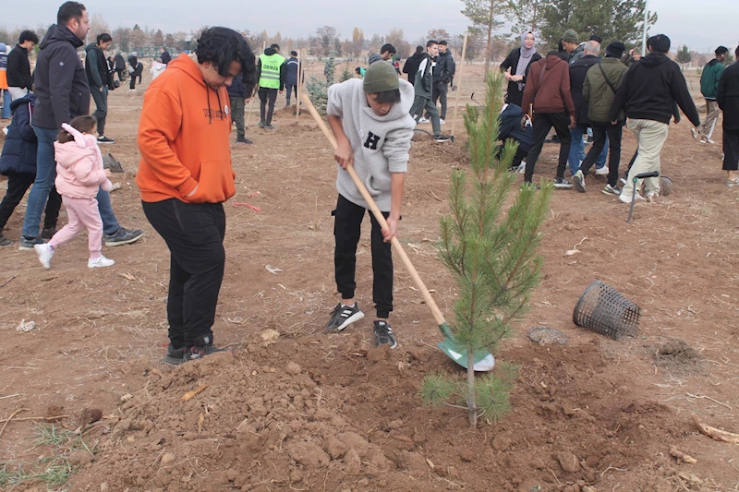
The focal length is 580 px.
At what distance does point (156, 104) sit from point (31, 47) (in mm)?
9395

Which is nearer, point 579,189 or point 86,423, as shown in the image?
point 86,423

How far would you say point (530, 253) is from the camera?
2.51m

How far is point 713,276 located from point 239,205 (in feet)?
16.8

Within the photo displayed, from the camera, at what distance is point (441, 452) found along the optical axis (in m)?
2.76

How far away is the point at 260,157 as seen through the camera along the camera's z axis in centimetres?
995

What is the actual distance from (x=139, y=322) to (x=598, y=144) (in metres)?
6.23

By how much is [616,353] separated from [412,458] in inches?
68.7

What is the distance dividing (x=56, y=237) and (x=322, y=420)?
11.5ft

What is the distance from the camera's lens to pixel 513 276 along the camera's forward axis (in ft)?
8.41

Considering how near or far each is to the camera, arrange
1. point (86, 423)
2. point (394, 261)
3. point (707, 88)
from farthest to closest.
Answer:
point (707, 88)
point (394, 261)
point (86, 423)

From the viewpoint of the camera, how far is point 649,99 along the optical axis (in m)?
6.86

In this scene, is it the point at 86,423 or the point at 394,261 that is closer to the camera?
the point at 86,423

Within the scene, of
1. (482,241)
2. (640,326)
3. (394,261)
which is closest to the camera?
(482,241)

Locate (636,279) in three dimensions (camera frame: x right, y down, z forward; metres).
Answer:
(2.23, 0.28, 4.83)

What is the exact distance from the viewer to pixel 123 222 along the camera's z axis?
21.3ft

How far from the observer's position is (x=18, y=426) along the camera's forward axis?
119 inches

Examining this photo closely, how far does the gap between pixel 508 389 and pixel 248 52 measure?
2153mm

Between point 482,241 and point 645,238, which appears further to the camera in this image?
point 645,238

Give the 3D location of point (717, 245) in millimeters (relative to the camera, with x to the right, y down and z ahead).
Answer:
(3383, -9, 5625)

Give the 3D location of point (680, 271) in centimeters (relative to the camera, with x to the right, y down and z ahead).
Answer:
(269, 22, 501)

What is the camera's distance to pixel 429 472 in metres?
2.61

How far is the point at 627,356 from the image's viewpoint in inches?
143
